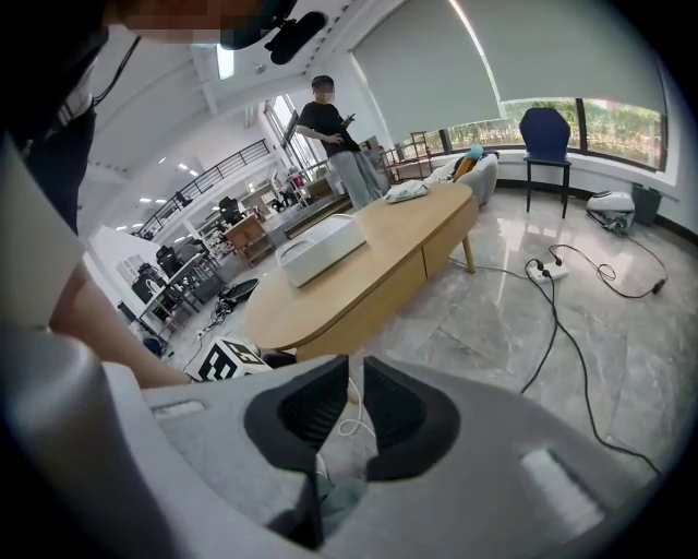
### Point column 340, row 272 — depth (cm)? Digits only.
43.3

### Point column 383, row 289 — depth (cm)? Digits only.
36.5

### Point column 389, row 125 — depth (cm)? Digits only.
213.2

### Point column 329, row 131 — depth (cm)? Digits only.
121.0

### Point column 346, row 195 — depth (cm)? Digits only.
322.3

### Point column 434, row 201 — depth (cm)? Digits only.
55.4

